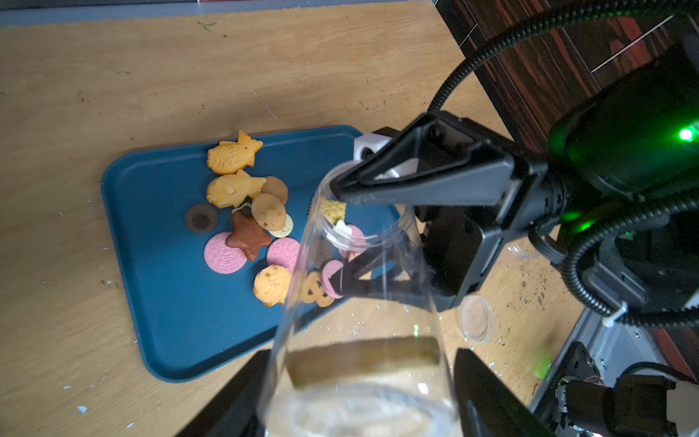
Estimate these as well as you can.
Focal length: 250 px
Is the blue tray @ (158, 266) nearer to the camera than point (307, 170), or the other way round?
The blue tray @ (158, 266) is closer.
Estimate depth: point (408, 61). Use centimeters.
I'd say 48.9 cm.
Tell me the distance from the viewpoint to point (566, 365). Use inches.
It's about 15.9 in away.
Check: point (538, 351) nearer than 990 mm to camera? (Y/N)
Y
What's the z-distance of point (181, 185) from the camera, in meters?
The depth is 0.283 m.
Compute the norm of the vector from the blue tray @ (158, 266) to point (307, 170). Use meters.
Looks like 0.192 m.
